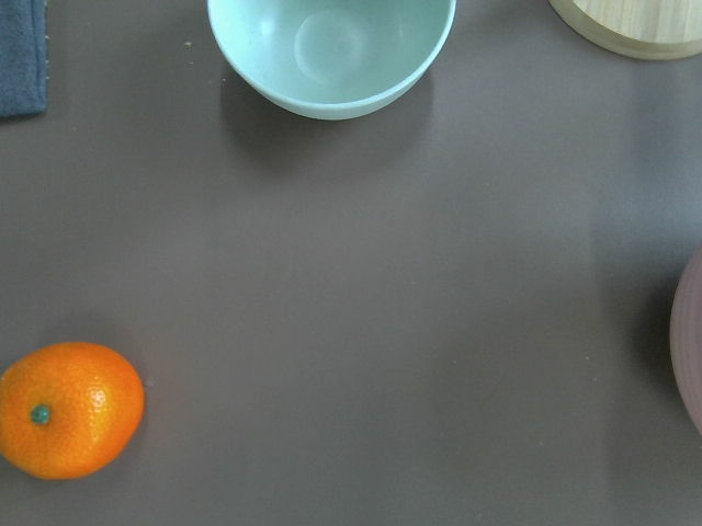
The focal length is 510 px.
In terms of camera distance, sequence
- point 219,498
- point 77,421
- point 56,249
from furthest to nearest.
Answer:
point 56,249, point 219,498, point 77,421

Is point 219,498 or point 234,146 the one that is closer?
point 219,498

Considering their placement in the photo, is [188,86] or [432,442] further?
[188,86]

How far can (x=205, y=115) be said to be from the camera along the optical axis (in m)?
0.330

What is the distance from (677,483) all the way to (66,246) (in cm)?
39.5

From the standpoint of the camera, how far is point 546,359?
30.3 cm

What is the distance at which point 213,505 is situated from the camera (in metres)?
0.297

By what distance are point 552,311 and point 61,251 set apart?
0.307 metres

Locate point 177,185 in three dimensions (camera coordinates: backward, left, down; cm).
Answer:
(-32.4, 11.2, -4.8)

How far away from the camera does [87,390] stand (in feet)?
0.845

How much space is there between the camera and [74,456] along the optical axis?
0.253m

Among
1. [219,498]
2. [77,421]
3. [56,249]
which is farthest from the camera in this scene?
[56,249]

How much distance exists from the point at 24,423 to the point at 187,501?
101 mm

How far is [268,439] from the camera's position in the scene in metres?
0.301

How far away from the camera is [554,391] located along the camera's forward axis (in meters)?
0.300

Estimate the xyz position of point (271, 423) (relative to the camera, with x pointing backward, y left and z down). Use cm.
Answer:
(-30.3, 4.8, 9.7)

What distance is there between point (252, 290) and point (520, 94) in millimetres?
211

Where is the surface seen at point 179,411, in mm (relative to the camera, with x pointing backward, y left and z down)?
(-305, 104, 90)

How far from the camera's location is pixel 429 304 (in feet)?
1.015

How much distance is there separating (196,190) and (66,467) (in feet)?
0.559

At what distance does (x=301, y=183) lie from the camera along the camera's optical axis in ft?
1.055

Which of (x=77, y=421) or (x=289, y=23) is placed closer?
(x=77, y=421)

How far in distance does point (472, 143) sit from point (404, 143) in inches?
1.69
